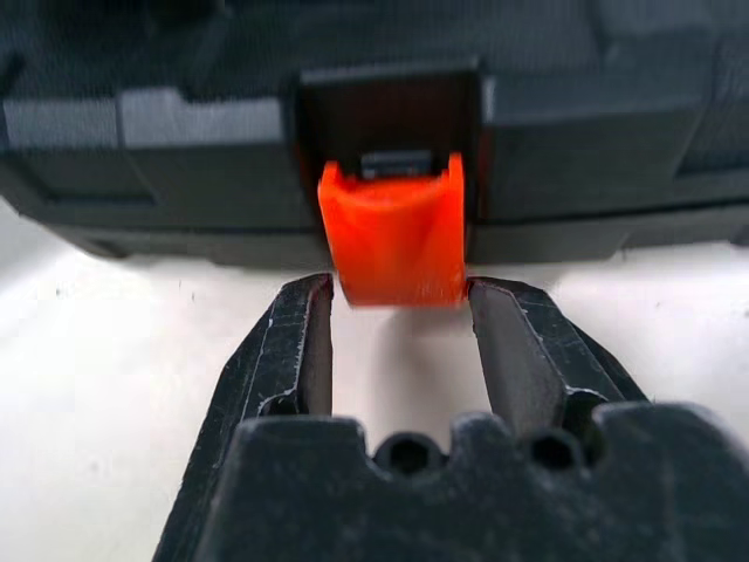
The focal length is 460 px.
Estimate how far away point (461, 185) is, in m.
0.085
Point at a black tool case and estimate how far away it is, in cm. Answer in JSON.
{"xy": [170, 125], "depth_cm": 8.7}
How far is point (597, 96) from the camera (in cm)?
7.4
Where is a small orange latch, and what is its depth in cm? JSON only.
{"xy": [393, 228], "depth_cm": 9.0}
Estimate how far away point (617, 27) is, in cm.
7.6
